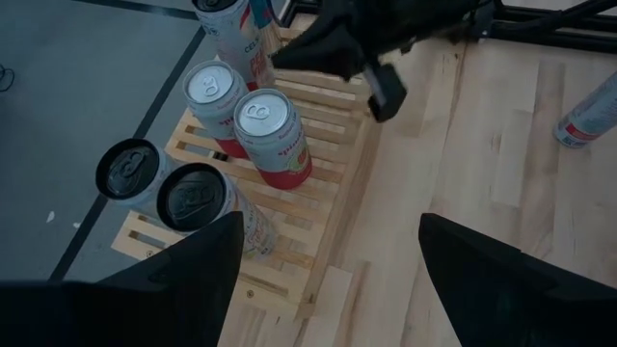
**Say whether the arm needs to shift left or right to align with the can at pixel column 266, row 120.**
left

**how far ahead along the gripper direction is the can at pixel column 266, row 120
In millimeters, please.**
192

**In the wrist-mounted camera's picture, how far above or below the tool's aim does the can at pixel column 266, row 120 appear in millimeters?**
up 6

